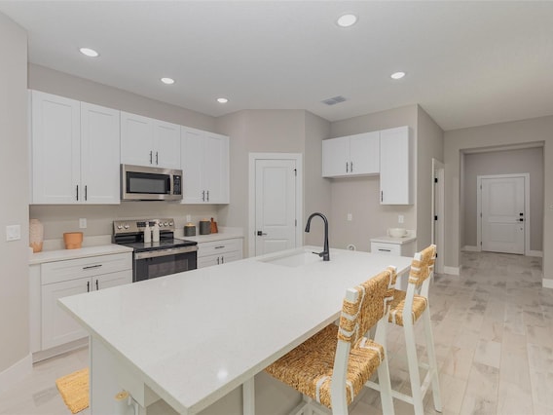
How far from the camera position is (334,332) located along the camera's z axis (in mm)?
1449

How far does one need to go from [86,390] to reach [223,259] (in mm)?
2138

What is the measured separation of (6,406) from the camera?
198 centimetres

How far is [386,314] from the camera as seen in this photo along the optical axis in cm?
135

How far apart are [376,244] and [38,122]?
393cm

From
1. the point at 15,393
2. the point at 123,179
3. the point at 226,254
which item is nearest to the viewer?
the point at 15,393

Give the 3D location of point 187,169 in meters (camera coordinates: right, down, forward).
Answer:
(-1.20, -0.50, 3.99)

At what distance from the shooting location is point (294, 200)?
441 cm

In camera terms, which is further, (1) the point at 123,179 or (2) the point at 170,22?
(1) the point at 123,179

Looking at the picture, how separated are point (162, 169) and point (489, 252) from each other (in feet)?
27.2

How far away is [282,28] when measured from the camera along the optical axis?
7.76ft

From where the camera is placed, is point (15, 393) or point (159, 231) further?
point (159, 231)

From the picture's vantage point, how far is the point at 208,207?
4.66 meters

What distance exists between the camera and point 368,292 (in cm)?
105

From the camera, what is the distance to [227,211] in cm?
462

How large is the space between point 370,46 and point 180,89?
2.22 metres

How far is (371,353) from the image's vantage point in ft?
4.23

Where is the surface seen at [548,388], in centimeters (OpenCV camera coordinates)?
(197, 131, 217)

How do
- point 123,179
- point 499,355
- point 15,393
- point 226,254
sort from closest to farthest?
point 15,393, point 499,355, point 123,179, point 226,254

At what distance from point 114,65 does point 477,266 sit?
720 centimetres

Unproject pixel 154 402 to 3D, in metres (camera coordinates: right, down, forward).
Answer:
(-0.41, 0.66, 1.00)

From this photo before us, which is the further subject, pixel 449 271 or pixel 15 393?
pixel 449 271

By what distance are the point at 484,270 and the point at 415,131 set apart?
11.9 ft
